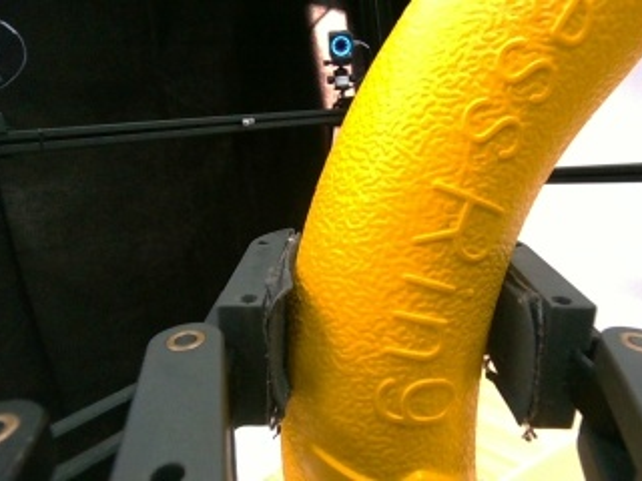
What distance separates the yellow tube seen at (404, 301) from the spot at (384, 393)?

The distance of the yellow tube seen at (404, 301) from the spot at (384, 393) is about 1.7 cm.

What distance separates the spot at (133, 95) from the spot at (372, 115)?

The distance of the spot at (133, 95) from the spot at (372, 115) is about 107.2 cm.

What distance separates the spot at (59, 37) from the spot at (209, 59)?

The distance of the spot at (59, 37) from the spot at (209, 59) is about 32.1 cm.

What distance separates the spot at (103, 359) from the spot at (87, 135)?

The distance of the spot at (103, 359) from the spot at (87, 135) is about 51.0 cm.

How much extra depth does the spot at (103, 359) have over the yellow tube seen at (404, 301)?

The spot at (103, 359) sits deeper in the scene than the yellow tube seen at (404, 301), by 96.7 cm.

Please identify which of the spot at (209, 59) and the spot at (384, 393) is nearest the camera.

From the camera's viewpoint, the closer of the spot at (209, 59) and the spot at (384, 393) is the spot at (384, 393).

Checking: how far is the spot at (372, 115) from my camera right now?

The depth at the spot at (372, 115) is 7.4 cm.

